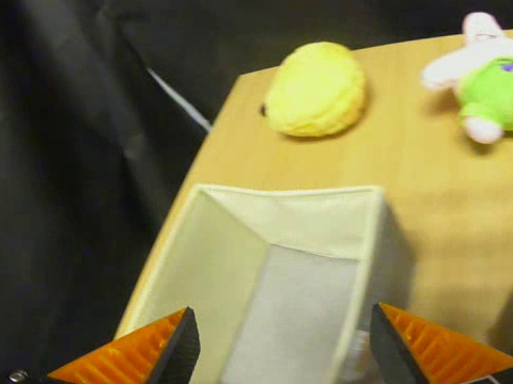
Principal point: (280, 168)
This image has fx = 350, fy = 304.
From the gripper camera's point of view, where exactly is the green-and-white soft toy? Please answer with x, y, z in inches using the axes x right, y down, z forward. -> (9.6, -3.7, 11.9)
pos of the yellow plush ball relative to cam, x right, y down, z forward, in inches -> (2.0, -4.9, 18.2)
